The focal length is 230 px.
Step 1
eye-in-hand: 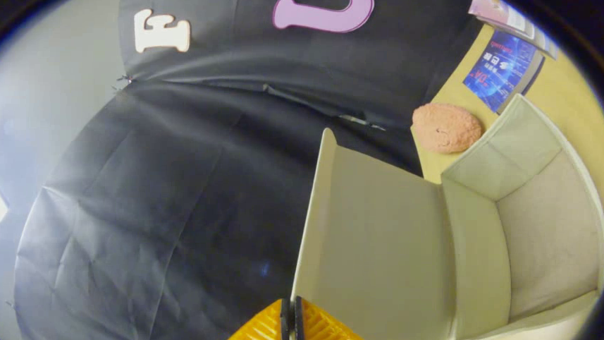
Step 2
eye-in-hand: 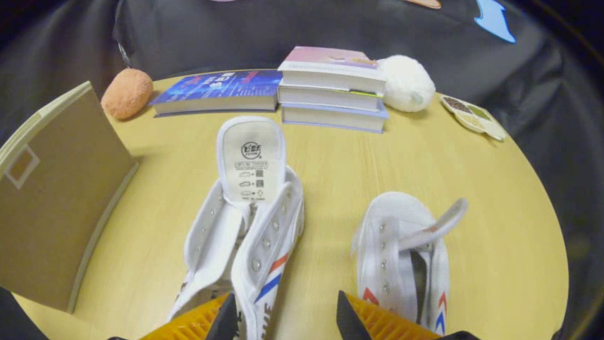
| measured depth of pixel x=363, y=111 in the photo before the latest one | 89.4 centimetres |
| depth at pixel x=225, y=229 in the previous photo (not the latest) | 61.5 centimetres |
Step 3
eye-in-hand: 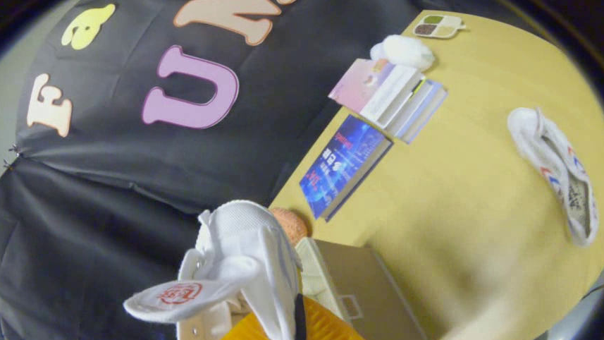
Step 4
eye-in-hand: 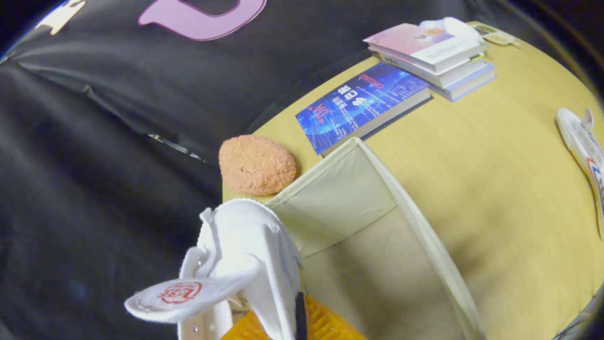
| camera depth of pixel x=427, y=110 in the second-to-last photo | 43.2 centimetres |
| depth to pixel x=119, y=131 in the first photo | 71.6 centimetres |
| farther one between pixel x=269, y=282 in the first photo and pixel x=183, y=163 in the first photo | Pixel x=183, y=163 in the first photo |
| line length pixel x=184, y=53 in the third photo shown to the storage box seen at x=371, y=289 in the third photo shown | 85.3 centimetres |
